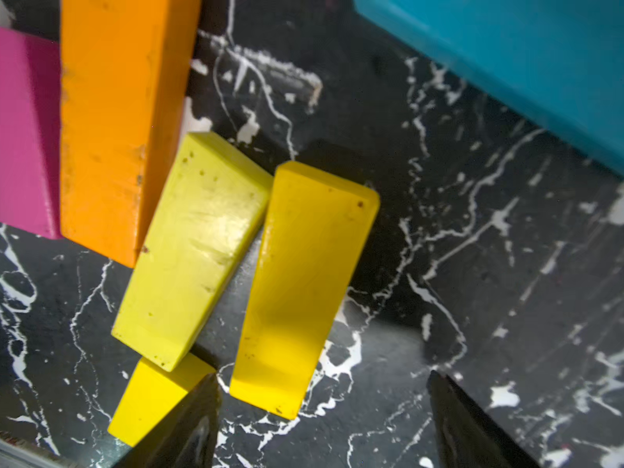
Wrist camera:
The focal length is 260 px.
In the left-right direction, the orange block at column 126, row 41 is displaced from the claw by 53 mm left.
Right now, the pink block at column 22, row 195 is 124 mm from the gripper tips.
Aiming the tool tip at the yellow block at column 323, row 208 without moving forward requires 2 mm left and 62 mm up.
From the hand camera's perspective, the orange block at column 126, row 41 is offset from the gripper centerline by 100 mm up.
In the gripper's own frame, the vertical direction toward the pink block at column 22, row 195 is up.
